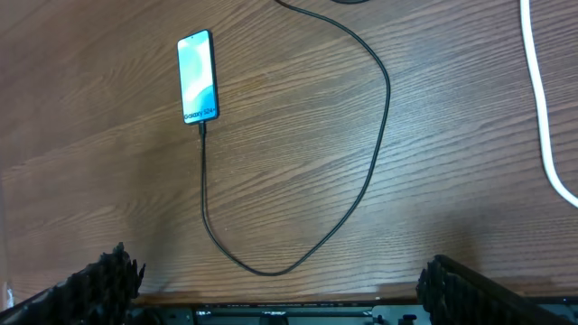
physical length of the smartphone: 156 mm
